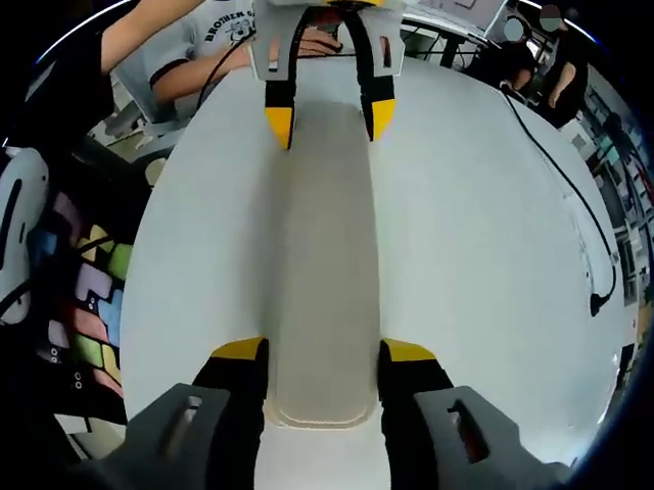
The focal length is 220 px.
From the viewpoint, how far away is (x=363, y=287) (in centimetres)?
10.2

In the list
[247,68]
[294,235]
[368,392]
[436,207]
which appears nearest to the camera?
[368,392]

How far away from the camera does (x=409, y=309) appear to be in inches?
5.02

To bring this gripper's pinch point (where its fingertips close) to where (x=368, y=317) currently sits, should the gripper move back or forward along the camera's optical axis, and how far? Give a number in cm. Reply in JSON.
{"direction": "back", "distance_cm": 3.1}

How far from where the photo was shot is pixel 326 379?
8.3 cm

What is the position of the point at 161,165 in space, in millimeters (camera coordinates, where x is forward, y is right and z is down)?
(318, -322, -157)

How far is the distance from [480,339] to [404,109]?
0.25 meters

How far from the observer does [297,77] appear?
24.1 cm

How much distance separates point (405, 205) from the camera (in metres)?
0.16

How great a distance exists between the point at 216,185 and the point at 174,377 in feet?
0.52

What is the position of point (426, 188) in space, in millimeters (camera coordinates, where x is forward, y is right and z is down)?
(163, 87, -48)

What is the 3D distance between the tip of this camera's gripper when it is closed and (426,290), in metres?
0.06

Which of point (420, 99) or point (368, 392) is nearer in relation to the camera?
point (368, 392)

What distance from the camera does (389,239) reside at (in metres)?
0.15

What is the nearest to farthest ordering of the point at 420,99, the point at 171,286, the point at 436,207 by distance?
the point at 171,286 → the point at 436,207 → the point at 420,99

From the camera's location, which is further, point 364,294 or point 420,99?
point 420,99

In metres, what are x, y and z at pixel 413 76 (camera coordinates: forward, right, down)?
(0.258, 0.152, -0.287)

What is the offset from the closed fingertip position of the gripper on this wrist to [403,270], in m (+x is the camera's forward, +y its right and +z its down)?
(0.010, 0.042, -0.038)

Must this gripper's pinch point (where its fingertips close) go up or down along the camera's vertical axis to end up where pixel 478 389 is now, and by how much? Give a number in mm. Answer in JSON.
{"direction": "down", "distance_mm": 53}

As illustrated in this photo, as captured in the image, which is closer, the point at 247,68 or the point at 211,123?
the point at 211,123

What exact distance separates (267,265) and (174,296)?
0.08 meters

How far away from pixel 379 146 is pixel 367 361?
0.17 meters

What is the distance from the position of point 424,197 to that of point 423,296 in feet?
0.26

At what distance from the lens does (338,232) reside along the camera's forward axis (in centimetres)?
11.2

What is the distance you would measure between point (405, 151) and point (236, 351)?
0.20 meters

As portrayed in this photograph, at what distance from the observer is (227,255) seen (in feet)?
0.46

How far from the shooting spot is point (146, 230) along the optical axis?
0.15 meters
